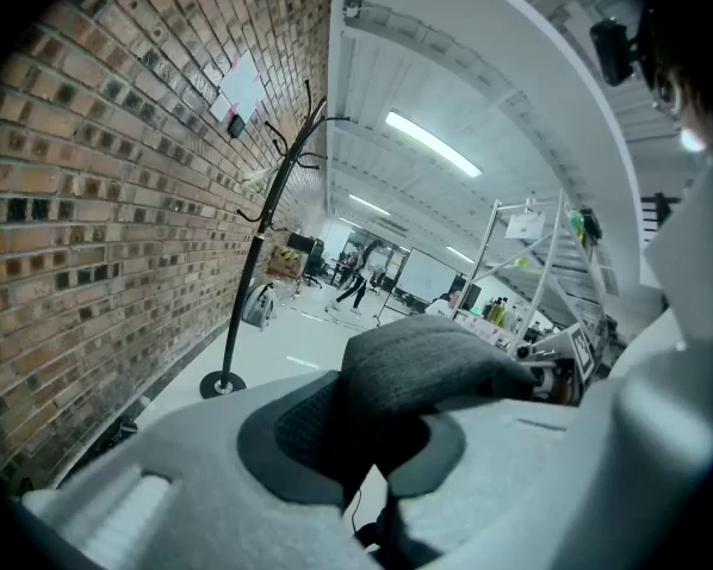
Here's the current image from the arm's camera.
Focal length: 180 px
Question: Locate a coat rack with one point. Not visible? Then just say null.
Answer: 248,276

